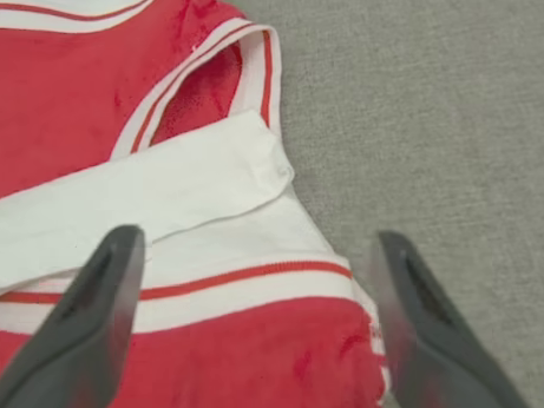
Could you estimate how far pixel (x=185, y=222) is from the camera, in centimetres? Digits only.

18.9

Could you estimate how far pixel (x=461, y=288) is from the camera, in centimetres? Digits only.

17.9

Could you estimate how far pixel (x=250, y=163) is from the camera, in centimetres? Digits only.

20.2

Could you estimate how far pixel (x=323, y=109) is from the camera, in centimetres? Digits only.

22.9

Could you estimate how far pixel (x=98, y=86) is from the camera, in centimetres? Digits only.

24.9

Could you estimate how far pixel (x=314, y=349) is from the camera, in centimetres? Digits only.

15.5

